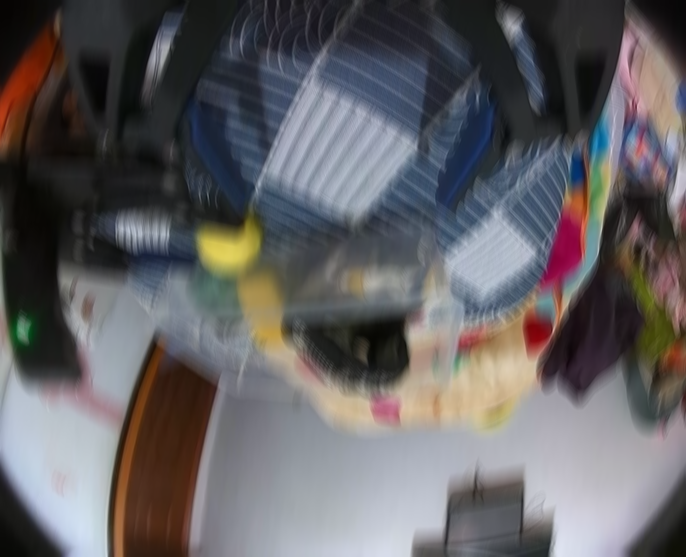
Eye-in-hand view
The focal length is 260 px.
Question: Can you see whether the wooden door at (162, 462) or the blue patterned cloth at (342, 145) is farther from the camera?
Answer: The wooden door

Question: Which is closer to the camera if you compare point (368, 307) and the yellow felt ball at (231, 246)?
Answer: Point (368, 307)

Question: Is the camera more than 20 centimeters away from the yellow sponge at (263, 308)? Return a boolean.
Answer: False

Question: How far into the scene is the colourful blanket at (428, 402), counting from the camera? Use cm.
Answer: 61.1 centimeters

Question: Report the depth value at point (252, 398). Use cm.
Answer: 192.4 centimeters

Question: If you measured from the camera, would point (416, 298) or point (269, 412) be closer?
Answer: Point (416, 298)

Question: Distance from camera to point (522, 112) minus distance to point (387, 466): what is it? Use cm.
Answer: -114.1 centimeters

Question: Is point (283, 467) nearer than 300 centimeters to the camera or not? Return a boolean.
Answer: True

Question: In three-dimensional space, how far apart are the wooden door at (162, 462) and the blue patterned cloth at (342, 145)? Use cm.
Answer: 224.6 centimeters

